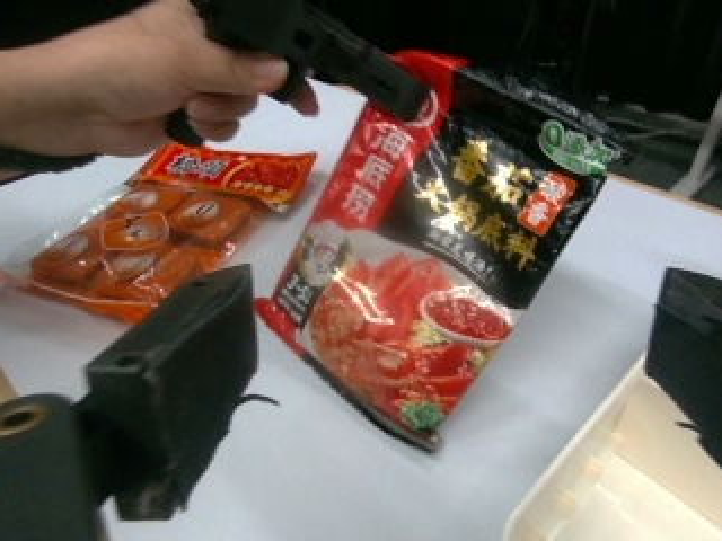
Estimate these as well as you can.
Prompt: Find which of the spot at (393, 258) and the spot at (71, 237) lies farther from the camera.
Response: Of the spot at (393, 258) and the spot at (71, 237), the camera is farther from the spot at (71, 237).

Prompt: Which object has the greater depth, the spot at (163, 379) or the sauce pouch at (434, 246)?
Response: Between the spot at (163, 379) and the sauce pouch at (434, 246), the more distant from the lens is the sauce pouch at (434, 246).

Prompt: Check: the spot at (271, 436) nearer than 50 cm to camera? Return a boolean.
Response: True

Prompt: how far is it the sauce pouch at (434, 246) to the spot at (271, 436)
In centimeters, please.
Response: The distance separating the sauce pouch at (434, 246) and the spot at (271, 436) is roughly 14.6 cm.

